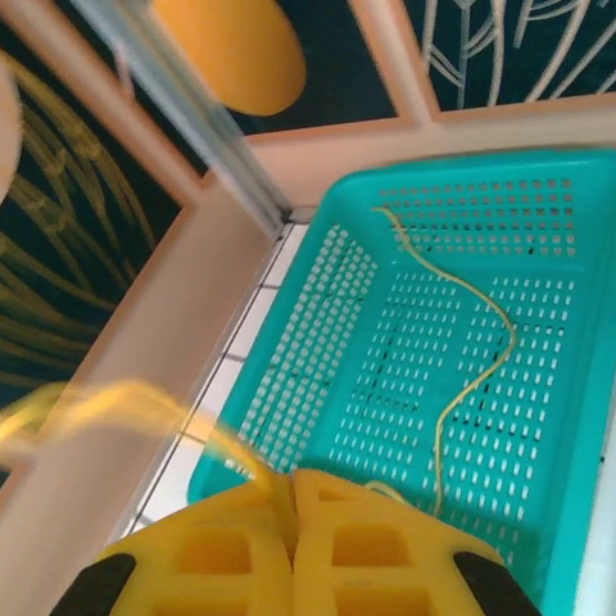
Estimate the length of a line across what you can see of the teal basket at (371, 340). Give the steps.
True size ≈ 25.8 cm
Edge pixels: (261, 328), (610, 388)
Size in pixels = sqrt((610 - 261)^2 + (388 - 328)^2) = 354 px
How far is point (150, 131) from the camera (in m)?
0.58
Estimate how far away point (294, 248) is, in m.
0.64
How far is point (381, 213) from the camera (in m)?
0.50
